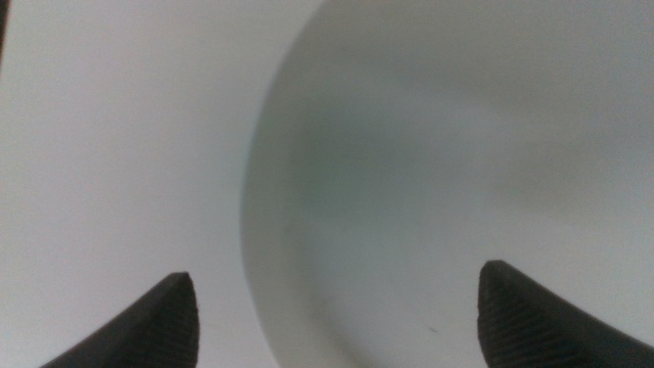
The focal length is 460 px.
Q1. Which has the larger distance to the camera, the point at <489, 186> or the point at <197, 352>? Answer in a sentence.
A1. The point at <489, 186> is the farther one.

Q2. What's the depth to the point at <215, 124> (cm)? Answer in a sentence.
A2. Its depth is about 15 centimeters.

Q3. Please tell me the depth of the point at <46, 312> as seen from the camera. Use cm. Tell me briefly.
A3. Estimated at 16 centimeters.

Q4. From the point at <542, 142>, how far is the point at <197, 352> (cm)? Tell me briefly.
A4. About 12 centimeters apart.

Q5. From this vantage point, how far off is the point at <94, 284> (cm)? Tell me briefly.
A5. Roughly 16 centimeters.

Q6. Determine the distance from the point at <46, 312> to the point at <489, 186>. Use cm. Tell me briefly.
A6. Somewhere around 16 centimeters.

